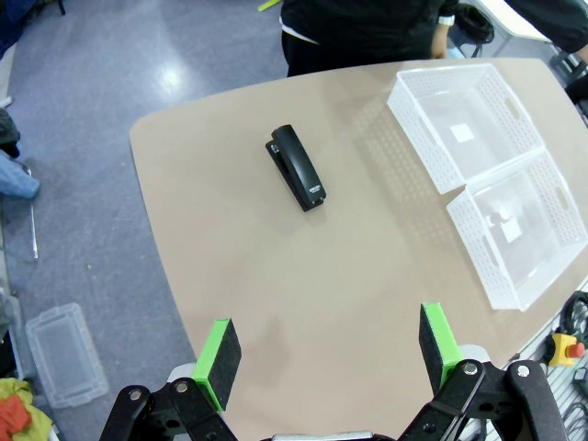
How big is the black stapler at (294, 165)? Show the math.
Physical size ≈ 11.9 cm
Edges: (275, 129), (316, 206)
Apparent size = sqrt((316 - 275)^2 + (206 - 129)^2) = 87 px
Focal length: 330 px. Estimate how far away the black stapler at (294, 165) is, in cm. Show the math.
Depth = focal length * physical size / apparent size = 330 * 11.9 / 87 = 45.1 cm
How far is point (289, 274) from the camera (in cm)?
43.9
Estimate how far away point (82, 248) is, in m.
1.246
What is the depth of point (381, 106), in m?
0.557
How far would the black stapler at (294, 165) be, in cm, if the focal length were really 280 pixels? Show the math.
Depth = focal length * physical size / apparent size = 280 * 11.9 / 87 = 38.3 cm
